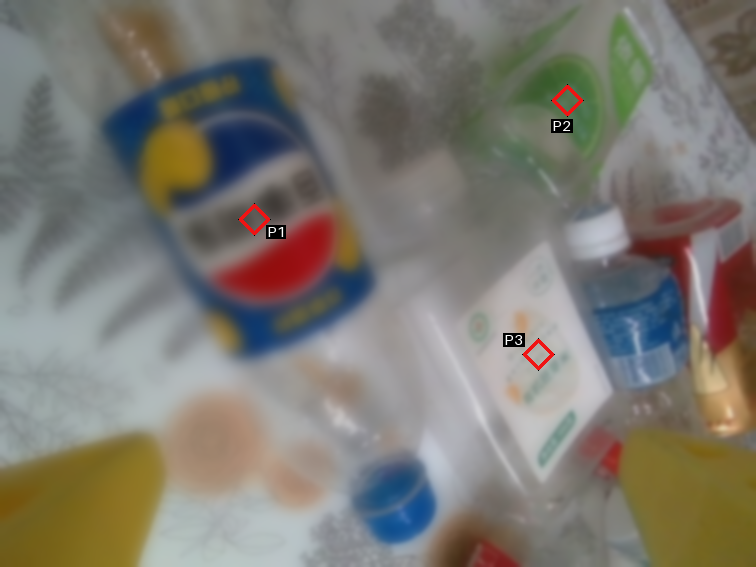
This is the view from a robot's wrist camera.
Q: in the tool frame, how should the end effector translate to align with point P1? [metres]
Left by 0.037 m, up by 0.033 m
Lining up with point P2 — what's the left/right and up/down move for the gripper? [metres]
Right by 0.077 m, up by 0.057 m
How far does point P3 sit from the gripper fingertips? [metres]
0.121 m
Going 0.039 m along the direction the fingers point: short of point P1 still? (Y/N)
Y
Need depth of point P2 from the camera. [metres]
0.195 m
